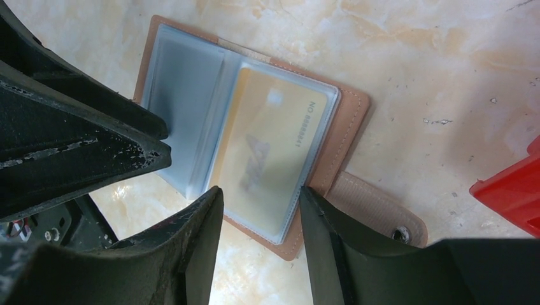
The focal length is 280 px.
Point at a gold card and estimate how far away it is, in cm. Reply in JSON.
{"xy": [276, 110], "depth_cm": 15.6}
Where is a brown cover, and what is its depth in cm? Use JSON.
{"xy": [353, 105], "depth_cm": 14.1}
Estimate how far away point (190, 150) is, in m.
0.19
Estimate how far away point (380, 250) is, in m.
0.07
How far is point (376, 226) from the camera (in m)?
0.14
